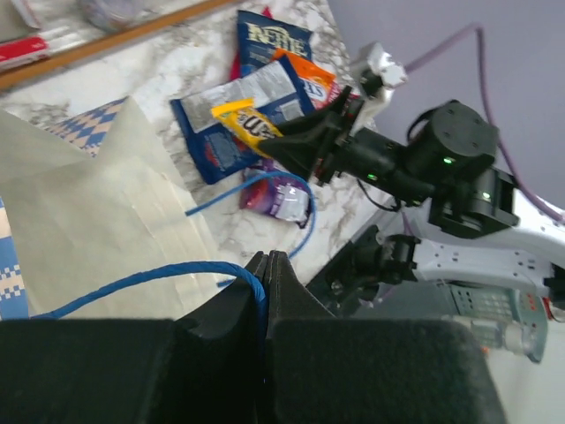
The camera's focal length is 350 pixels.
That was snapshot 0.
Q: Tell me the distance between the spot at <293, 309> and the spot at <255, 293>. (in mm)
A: 16 millimeters.
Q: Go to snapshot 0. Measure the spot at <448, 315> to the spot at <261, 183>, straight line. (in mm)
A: 736 millimeters.
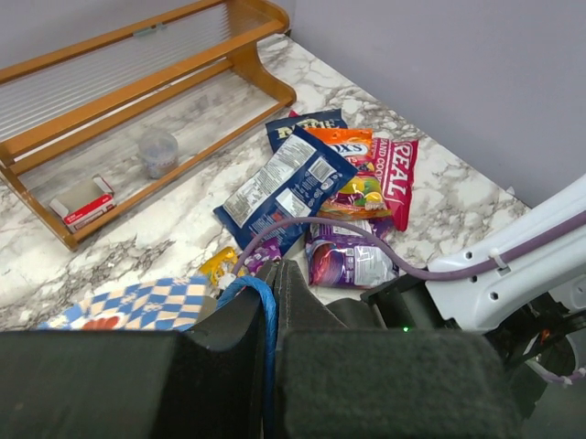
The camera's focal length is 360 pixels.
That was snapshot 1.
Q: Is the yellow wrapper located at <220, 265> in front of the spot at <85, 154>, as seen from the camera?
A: Yes.
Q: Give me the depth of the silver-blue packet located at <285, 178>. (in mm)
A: 530 millimeters.
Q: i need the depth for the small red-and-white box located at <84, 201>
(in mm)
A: 527 millimeters.
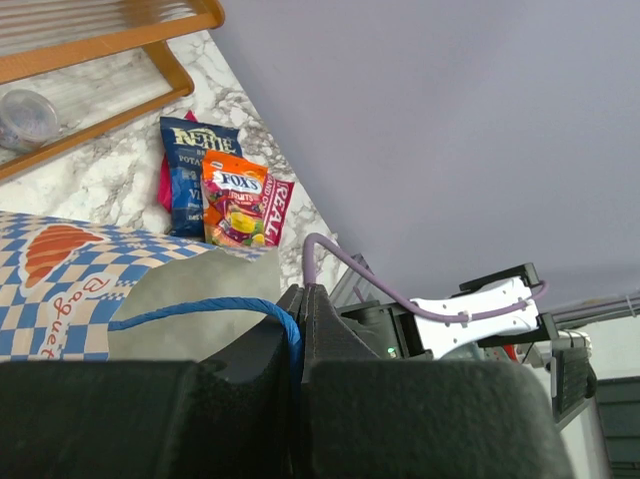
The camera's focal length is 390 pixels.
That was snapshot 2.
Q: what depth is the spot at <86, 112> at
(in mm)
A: 565 millimeters.
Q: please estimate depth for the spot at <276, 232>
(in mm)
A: 733 millimeters.
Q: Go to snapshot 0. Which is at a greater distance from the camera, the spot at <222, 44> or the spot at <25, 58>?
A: The spot at <222, 44>.
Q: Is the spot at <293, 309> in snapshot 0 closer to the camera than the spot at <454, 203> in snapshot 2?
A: Yes.
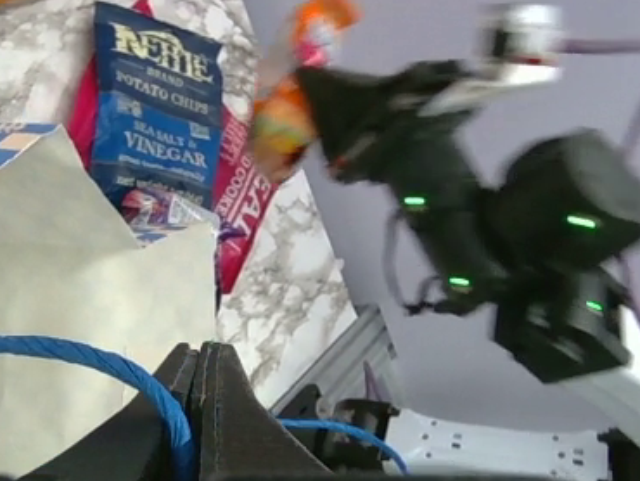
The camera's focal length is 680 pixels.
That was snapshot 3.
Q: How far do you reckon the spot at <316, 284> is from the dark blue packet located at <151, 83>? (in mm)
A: 367 millimeters.
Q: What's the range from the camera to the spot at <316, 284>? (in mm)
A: 895 millimeters.
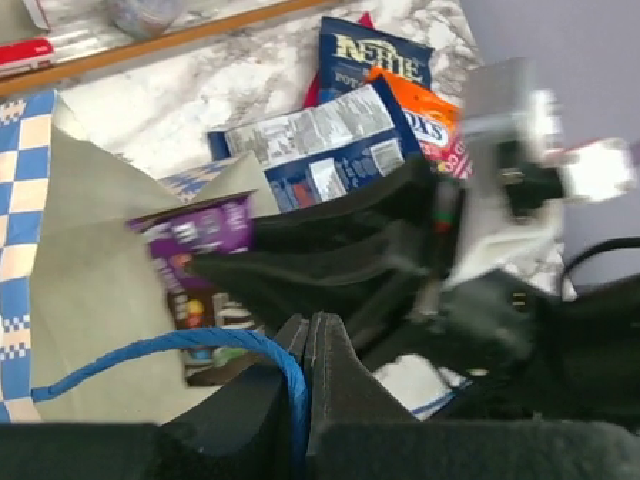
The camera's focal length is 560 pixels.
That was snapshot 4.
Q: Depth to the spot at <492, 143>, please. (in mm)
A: 182 millimeters.
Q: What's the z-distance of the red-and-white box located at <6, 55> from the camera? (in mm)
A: 439 millimeters.
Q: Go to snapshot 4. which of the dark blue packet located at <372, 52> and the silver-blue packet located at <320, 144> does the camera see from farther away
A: The dark blue packet.
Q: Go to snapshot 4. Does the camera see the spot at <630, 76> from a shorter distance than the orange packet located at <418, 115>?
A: No.
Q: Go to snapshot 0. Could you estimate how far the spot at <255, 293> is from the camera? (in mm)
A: 96 millimeters.
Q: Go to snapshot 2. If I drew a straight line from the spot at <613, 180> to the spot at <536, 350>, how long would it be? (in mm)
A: 424 millimeters.
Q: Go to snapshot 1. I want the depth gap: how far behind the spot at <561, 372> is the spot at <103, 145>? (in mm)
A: 104 millimeters.
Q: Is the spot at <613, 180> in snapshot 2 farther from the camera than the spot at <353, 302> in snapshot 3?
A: No.
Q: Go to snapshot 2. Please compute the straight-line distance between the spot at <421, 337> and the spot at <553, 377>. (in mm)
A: 624 millimeters.
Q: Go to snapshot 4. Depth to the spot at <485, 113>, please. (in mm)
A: 183 millimeters.
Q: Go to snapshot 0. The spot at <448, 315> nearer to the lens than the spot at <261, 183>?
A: No.
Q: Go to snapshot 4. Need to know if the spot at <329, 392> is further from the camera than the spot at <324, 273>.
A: No.
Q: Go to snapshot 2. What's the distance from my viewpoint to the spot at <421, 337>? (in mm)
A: 356 millimeters.
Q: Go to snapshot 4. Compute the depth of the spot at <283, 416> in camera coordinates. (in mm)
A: 83 millimeters.
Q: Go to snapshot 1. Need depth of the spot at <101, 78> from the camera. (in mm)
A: 489 millimeters.
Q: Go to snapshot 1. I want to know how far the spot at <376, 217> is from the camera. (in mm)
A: 559 millimeters.
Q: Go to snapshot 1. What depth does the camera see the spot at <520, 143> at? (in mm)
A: 680 millimeters.
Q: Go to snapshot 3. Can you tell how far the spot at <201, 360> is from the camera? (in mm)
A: 128 millimeters.
